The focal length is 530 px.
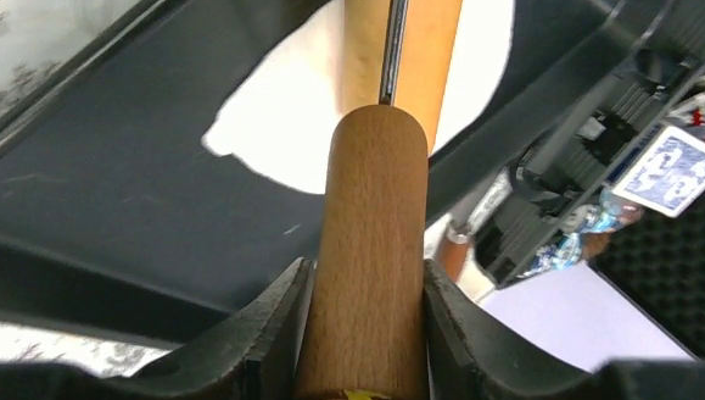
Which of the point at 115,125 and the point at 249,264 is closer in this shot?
the point at 115,125

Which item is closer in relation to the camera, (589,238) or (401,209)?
(401,209)

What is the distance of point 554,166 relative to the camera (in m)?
0.423

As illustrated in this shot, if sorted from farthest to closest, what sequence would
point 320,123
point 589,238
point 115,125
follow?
point 589,238 > point 320,123 > point 115,125

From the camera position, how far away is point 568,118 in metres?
0.364

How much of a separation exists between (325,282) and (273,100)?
0.369 ft

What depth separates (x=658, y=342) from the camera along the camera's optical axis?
630 millimetres

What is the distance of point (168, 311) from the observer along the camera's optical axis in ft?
0.863

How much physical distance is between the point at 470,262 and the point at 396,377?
1.381ft

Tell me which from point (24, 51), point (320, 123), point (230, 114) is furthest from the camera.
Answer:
point (320, 123)

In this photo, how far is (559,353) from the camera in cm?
71.7

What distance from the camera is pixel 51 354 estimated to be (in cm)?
25.1

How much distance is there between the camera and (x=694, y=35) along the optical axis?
35.7 cm

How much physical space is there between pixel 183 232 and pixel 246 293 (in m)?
0.090

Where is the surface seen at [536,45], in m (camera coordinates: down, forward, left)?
(-0.090, 0.303, -0.107)

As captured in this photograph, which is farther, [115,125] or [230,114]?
[230,114]

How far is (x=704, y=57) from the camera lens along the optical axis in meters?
0.352

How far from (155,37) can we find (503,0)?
0.520 ft

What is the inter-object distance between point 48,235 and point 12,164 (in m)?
0.040

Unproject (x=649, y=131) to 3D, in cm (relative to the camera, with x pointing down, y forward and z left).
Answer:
(-5.1, 38.4, -22.1)

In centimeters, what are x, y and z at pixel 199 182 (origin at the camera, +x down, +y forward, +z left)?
(-0.7, 22.3, 6.5)

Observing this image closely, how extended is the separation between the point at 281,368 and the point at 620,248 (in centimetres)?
60.0

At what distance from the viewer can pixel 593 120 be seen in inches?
15.27
